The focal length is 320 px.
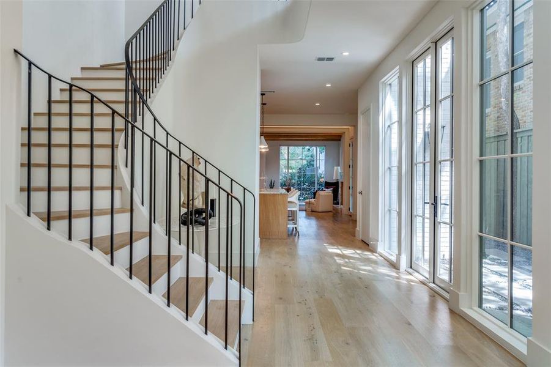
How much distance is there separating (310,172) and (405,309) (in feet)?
40.4

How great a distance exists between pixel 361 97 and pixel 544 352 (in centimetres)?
500

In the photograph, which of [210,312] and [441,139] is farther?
[441,139]

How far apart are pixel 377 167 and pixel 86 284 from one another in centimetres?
434

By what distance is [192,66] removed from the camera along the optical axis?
428 cm

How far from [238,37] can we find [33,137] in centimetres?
266

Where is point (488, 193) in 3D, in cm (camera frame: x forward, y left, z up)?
(252, -167, -8)

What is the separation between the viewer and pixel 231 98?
14.0 ft

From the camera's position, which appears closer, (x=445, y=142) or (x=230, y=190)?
(x=445, y=142)

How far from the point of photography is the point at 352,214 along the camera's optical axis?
31.7 ft

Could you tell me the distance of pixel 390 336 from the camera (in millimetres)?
2334

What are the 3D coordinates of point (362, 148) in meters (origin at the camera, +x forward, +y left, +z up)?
(6.21, -1.68, 0.68)

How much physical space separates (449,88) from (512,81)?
2.78ft

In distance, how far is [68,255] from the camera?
5.83ft

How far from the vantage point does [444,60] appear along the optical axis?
3219mm

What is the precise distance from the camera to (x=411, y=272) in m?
3.86

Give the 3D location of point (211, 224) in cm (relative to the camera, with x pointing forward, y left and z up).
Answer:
(295, 59, -37)

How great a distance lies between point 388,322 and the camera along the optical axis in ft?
8.45

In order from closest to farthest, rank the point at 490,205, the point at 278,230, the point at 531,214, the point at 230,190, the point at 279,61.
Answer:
the point at 531,214
the point at 490,205
the point at 230,190
the point at 279,61
the point at 278,230

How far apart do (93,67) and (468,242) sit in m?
4.60

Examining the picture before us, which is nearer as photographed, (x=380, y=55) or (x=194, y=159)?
(x=194, y=159)

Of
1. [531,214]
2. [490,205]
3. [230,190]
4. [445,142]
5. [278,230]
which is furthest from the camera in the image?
[278,230]

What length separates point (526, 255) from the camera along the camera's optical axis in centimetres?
213
